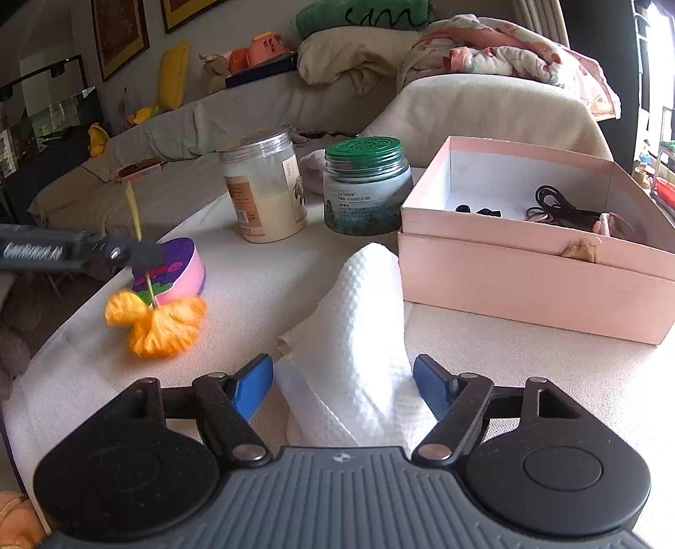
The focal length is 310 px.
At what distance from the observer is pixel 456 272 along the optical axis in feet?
0.575

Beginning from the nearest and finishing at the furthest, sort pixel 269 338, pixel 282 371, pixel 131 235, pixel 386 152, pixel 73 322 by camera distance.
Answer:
1. pixel 282 371
2. pixel 269 338
3. pixel 386 152
4. pixel 73 322
5. pixel 131 235

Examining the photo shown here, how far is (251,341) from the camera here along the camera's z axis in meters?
0.201

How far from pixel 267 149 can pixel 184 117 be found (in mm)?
1386

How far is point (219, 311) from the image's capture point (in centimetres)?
23.1

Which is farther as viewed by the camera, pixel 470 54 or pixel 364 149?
pixel 470 54

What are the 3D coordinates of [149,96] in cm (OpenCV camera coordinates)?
(-120.7, -117.9, 143.9)

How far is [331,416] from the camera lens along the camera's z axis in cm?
11.1

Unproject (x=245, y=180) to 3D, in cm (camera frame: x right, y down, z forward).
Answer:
(-8.7, -9.5, 26.7)

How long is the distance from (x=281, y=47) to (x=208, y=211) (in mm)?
1045

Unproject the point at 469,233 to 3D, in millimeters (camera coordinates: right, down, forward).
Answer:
(69, -28, 158)

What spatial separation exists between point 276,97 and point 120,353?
3.620 ft

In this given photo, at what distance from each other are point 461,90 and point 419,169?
12.5 cm

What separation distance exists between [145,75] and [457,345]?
221.7 centimetres

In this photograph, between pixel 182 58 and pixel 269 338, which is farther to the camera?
pixel 182 58

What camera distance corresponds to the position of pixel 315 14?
761 mm

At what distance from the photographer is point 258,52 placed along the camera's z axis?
1.002 m

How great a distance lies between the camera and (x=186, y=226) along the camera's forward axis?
0.392m

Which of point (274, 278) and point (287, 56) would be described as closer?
point (274, 278)

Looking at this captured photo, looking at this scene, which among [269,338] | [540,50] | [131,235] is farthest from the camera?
[131,235]

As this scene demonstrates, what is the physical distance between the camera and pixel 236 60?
3.630 ft

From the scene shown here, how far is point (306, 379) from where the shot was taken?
0.402 feet

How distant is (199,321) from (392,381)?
6.15 inches
